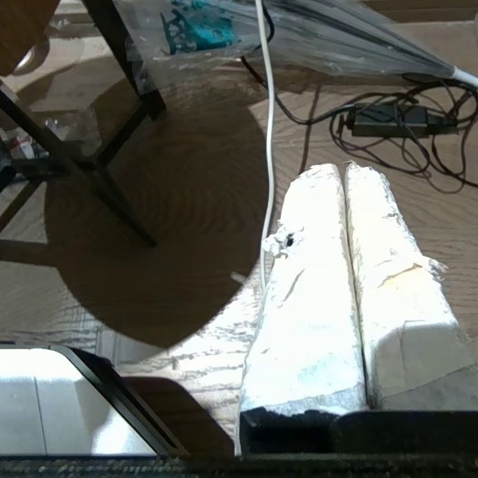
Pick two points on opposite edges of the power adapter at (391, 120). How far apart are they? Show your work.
Real size ≈ 16.0 cm
Opposite edges: (347, 120), (453, 120)
Apparent size = 453 − 347 = 106 px
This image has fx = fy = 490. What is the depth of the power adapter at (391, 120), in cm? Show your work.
Distance = focal length × real size / apparent size = 490 × 16.0 / 106 = 74.0 cm
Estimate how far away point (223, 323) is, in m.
0.66
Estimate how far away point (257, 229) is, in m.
0.72
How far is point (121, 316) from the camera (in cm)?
66.2
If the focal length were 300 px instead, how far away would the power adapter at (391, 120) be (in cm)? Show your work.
Distance = focal length × real size / apparent size = 300 × 16.0 / 106 = 45.3 cm
